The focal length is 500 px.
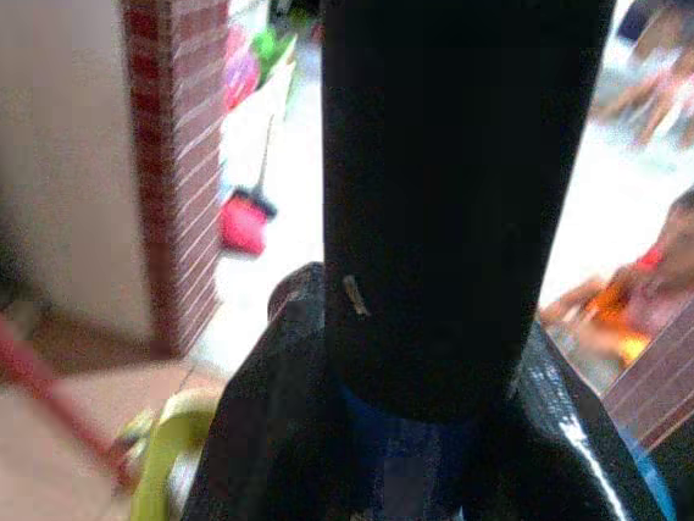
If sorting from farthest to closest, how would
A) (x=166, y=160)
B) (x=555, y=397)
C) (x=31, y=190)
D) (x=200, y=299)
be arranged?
(x=200, y=299)
(x=31, y=190)
(x=166, y=160)
(x=555, y=397)

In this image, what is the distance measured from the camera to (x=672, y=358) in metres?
0.824

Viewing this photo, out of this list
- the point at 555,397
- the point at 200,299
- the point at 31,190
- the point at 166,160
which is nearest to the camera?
the point at 555,397

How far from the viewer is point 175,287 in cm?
85.0

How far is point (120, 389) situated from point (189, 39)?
0.627 m

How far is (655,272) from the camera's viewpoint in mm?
968

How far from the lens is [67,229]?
33.50 inches

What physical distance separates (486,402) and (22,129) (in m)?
0.892

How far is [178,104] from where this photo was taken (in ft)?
2.164

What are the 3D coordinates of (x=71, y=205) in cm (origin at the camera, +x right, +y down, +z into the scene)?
(-45.7, -9.1, 81.4)

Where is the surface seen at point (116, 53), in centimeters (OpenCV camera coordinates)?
(-28.7, -25.8, 61.0)

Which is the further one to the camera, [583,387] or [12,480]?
[12,480]

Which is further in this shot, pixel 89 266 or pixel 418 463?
pixel 89 266

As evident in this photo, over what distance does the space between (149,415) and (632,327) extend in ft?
3.194

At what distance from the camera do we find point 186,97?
2.208 ft

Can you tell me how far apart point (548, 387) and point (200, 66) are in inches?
28.55

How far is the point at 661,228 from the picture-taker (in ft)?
3.207

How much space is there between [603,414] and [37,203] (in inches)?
37.96

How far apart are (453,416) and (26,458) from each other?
97.7 cm

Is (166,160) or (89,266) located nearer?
(166,160)

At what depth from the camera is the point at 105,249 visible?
0.849 meters

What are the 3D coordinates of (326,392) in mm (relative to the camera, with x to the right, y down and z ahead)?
(-3, 16, 61)

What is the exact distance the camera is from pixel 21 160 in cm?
79.4
